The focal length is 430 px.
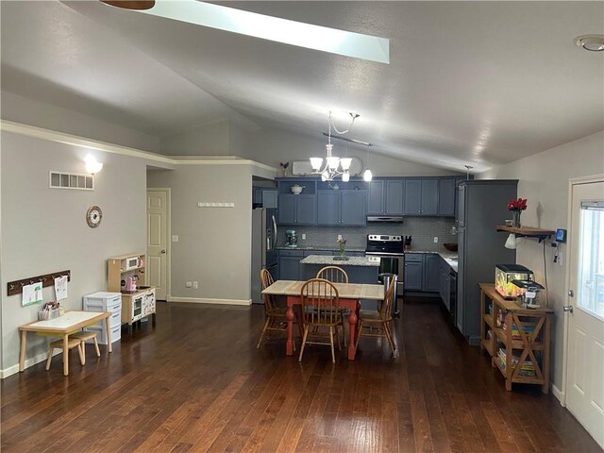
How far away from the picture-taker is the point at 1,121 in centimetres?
402

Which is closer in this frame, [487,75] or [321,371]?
[487,75]

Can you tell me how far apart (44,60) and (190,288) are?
431 cm

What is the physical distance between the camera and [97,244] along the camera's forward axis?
552cm

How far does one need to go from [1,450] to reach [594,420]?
4.19 meters

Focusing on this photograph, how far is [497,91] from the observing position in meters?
2.52

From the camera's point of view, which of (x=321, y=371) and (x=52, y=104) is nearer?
(x=321, y=371)

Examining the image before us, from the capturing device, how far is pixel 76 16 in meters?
3.77

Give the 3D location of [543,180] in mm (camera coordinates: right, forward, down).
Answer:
(2383, 4285, -452)

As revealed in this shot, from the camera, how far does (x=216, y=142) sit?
7.84 meters

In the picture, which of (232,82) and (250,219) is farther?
(250,219)

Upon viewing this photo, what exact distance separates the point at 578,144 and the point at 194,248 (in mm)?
5860

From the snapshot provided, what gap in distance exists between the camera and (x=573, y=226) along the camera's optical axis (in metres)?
3.57

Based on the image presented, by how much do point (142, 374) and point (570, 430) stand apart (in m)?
3.77

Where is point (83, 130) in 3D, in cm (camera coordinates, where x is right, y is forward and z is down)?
(-305, 605, -134)

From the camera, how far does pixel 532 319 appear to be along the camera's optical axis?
4234 millimetres

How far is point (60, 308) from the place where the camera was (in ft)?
15.7

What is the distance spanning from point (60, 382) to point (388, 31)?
414 cm

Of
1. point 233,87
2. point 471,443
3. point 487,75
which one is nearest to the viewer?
point 487,75

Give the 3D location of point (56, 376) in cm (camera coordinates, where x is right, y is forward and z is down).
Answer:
(-241, 426, 147)

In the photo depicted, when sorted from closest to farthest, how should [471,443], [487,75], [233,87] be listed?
[487,75], [471,443], [233,87]

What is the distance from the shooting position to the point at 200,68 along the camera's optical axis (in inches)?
182

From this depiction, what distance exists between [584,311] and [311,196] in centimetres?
580
